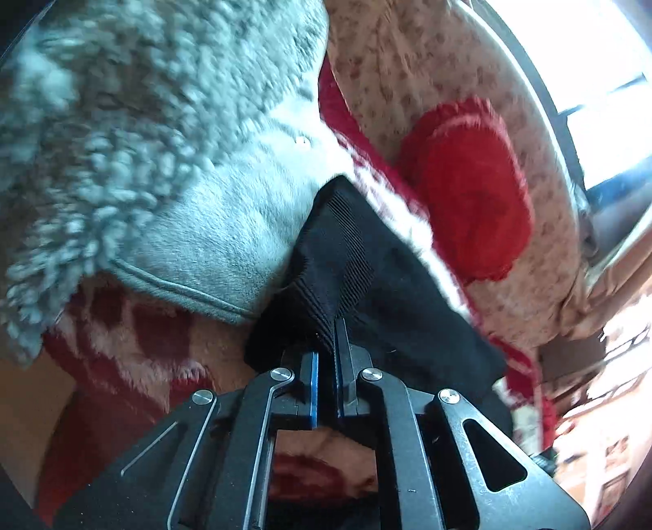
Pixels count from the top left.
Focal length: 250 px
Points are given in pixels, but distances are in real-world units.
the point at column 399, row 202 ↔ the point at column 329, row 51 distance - 379 millimetres.
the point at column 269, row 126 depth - 165 millimetres.
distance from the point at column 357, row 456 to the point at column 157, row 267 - 182 millimetres.
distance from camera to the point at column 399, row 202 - 328 millimetres.
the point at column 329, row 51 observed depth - 385 millimetres.
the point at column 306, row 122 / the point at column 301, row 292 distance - 176 millimetres.
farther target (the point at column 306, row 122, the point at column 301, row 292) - The point at column 306, row 122.
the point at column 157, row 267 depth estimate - 89 millimetres.
